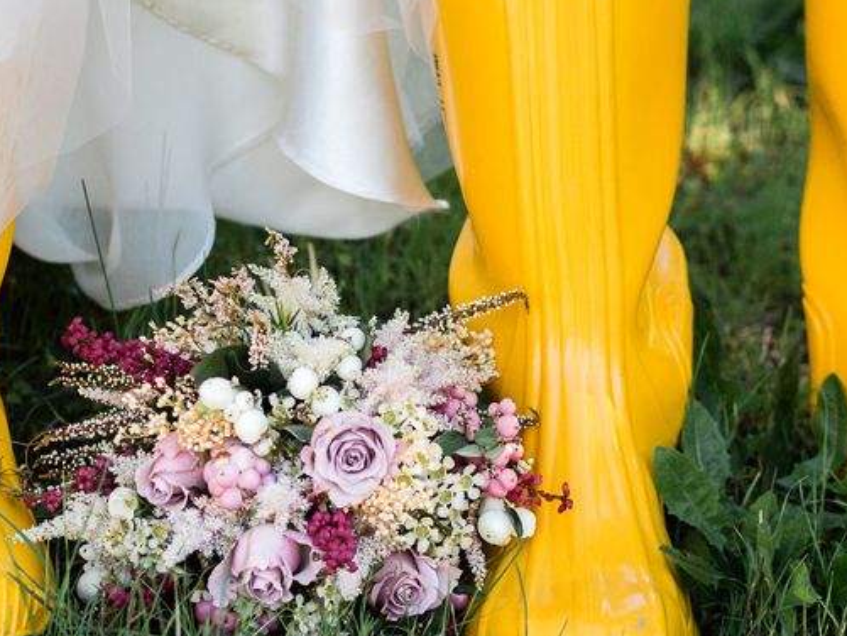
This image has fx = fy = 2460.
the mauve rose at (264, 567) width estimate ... 0.06 meters
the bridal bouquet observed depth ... 1.25 meters
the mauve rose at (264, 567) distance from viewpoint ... 1.21 meters
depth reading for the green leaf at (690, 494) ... 1.28 meters
